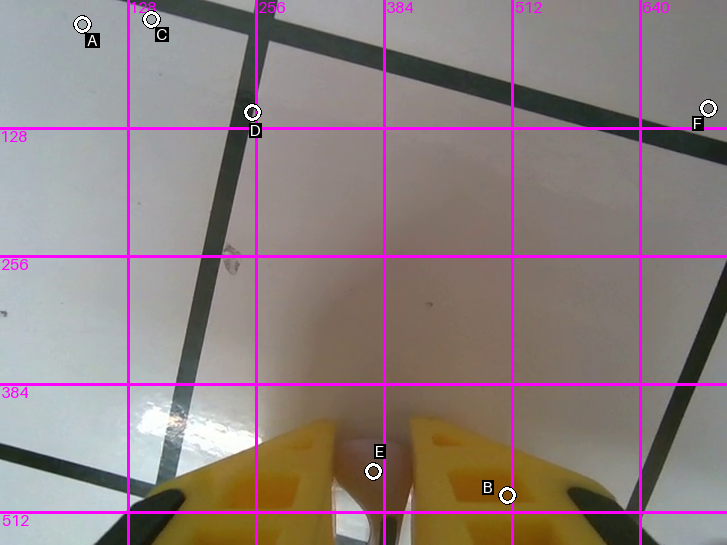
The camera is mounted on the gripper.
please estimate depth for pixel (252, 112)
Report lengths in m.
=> Approx. 0.085 m
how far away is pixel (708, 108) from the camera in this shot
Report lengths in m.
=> Approx. 0.082 m
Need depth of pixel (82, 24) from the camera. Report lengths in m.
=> Approx. 0.084 m
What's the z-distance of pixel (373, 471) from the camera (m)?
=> Approx. 0.091 m
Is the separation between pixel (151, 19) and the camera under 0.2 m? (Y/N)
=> Y
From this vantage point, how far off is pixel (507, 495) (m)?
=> Approx. 0.071 m
